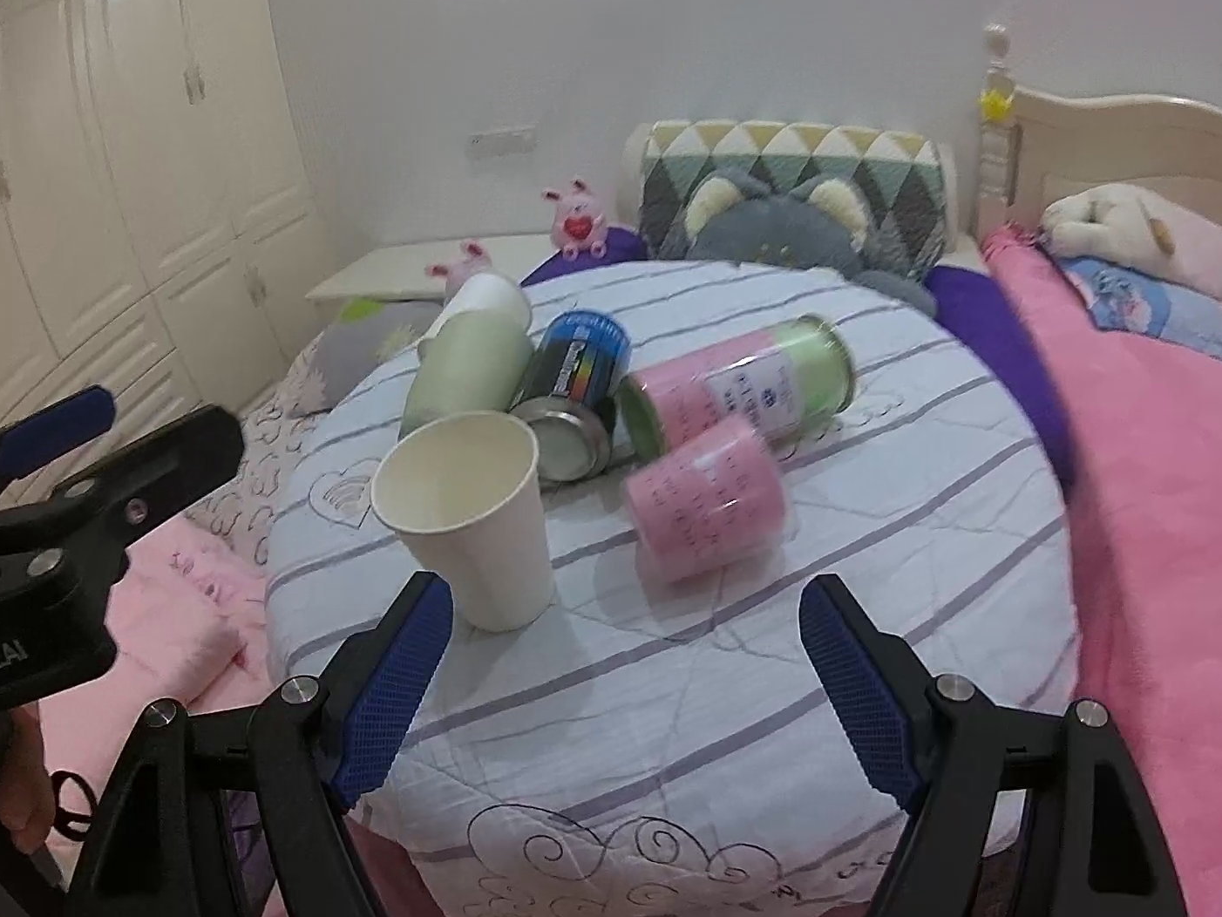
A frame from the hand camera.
Measuring horizontal pixel position from the image's left edge, is the white paper cup at column 456, row 487 farther from that edge than the pink cup at column 708, row 503? No
If you widened the canvas to add room next to the pink cup at column 708, row 503 on the side away from the white paper cup at column 456, row 487, which edge would you extend, right or left? Right
